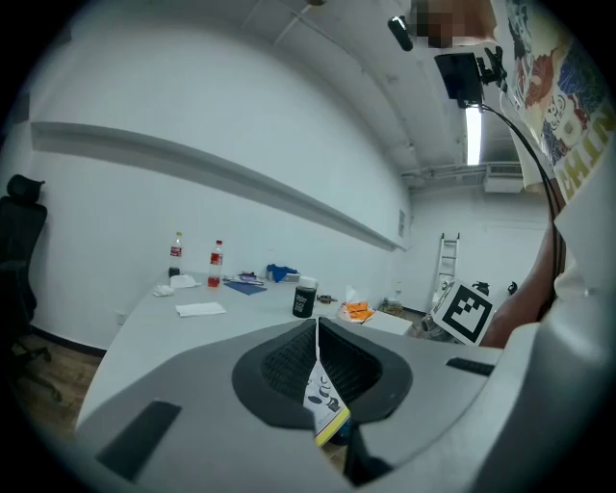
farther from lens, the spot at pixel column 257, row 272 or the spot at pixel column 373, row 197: the spot at pixel column 373, row 197
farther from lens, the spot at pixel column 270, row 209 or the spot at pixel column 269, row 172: the spot at pixel column 270, row 209
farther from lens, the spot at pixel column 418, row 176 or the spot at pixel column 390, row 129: the spot at pixel column 418, row 176
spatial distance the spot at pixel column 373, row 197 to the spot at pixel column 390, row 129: 121 centimetres
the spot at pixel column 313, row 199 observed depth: 129 centimetres
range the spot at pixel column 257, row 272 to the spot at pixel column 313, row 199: 79 centimetres
